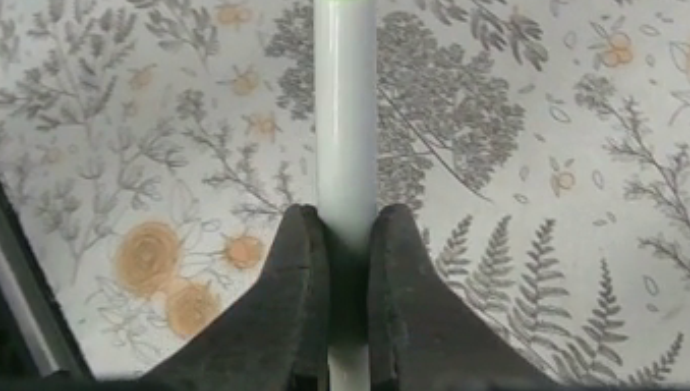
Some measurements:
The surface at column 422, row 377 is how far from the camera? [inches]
3.1 in.
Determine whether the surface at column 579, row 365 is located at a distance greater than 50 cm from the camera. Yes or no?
No.
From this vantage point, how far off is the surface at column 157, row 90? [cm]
49.7 cm.
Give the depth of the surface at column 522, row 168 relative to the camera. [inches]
16.0 in.
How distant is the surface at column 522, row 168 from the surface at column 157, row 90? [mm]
214 mm.
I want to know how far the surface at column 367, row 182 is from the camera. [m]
0.135 m.
